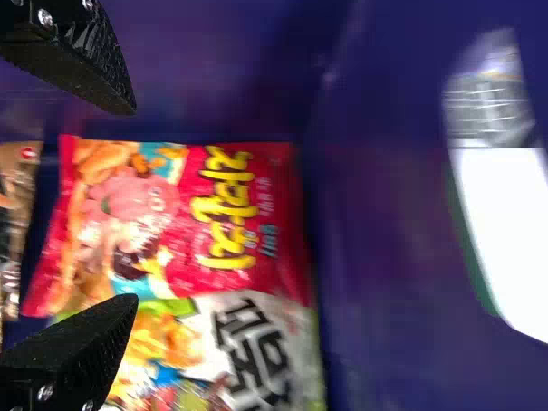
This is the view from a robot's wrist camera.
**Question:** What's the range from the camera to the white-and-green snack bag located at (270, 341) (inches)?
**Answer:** The depth is 12 in.

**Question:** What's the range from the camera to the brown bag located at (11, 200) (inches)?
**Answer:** The depth is 13 in.

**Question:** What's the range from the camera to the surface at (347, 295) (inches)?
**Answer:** The depth is 11 in.

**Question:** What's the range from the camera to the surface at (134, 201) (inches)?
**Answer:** The depth is 12 in.

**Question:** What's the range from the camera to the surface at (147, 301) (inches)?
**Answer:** The depth is 12 in.

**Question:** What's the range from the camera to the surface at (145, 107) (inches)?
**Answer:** The depth is 13 in.

